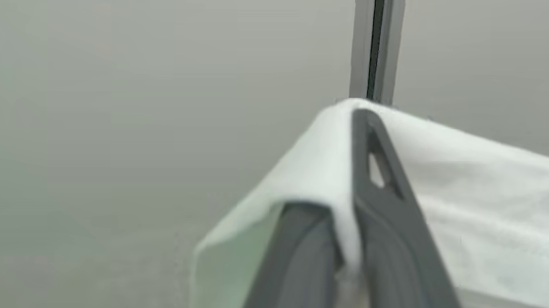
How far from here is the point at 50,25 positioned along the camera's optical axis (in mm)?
549

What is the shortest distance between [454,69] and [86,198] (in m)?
0.541

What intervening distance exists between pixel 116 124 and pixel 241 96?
152 millimetres

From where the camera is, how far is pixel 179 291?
0.320 meters

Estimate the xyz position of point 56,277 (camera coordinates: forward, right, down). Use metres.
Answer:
(0.342, -0.134, 0.076)

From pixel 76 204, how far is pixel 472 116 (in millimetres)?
590

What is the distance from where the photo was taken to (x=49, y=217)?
26.28 inches

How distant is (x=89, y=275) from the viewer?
0.340 meters

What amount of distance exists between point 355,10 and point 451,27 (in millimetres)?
163

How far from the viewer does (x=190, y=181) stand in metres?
0.691

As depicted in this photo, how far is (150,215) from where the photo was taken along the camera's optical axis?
27.45 inches

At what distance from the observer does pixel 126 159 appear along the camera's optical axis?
65.1cm

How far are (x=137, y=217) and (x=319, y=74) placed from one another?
0.304 metres

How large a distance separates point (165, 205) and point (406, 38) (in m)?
0.405

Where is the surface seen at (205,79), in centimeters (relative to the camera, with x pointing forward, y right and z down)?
(62.0, -8.4, -9.3)

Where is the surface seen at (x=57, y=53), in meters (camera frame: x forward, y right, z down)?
(0.565, -0.234, -0.111)

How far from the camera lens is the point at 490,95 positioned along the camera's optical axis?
2.459 ft

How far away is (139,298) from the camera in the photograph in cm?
31.8
